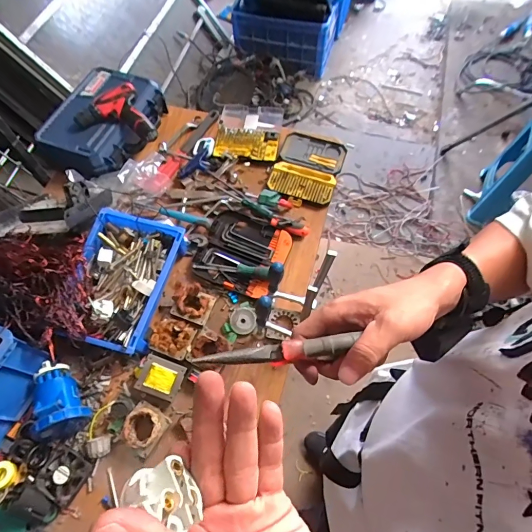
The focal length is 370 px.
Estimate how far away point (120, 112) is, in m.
0.998
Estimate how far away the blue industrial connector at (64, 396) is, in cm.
75.0
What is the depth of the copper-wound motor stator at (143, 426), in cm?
74.3
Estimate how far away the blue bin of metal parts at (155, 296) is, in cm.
84.9
